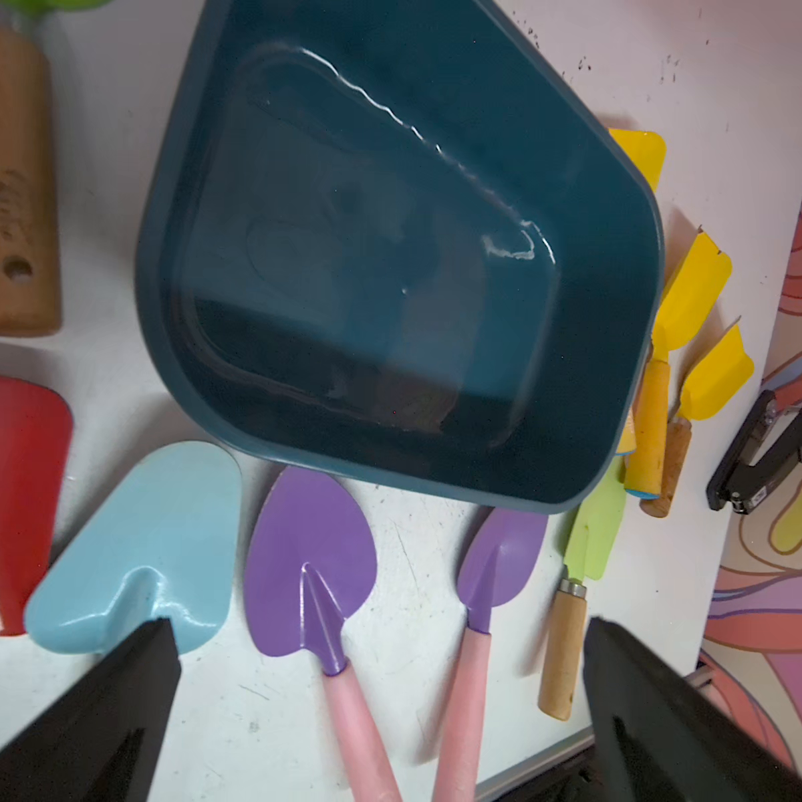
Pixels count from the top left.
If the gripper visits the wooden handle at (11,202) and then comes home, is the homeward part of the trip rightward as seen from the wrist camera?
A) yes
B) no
A
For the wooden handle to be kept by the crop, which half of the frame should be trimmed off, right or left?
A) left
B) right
B
